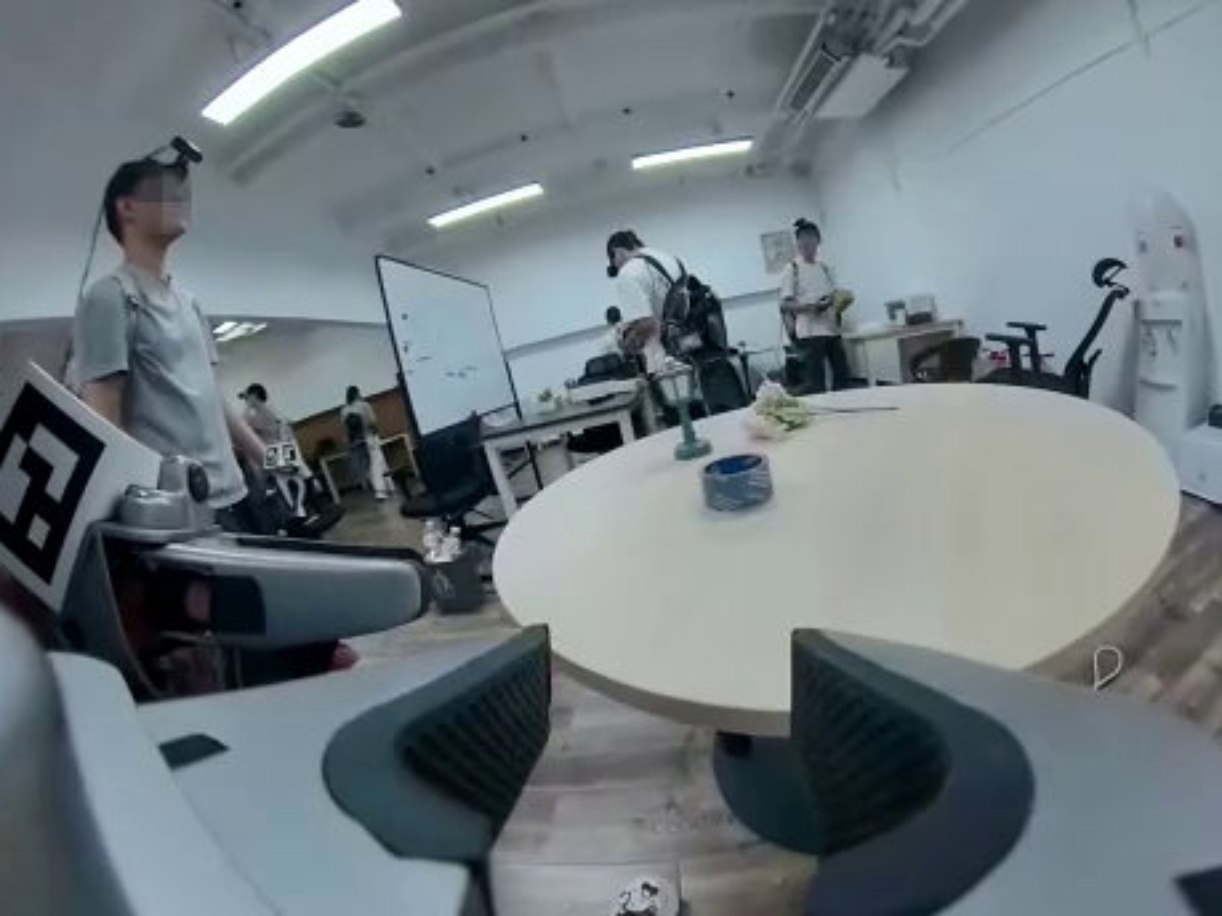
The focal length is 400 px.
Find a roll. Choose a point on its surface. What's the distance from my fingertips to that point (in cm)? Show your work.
Where the fingertips would meet: at (628, 628), depth ≈ 10.7 cm
Roll: at (730, 483), depth ≈ 48.9 cm
Ahead = object depth − fingertip depth = 48.9 − 10.7 = 38.2 cm
Right of the fingertips ≈ 10.2 cm
Down from the fingertips ≈ 0.2 cm
Distance = √(ahead² + right² + down²) = √(38.2² + 10.2² + 0.2²) = 39.5 cm
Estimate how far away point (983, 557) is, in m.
0.27
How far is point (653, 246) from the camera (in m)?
4.97
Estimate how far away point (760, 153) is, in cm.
437.1
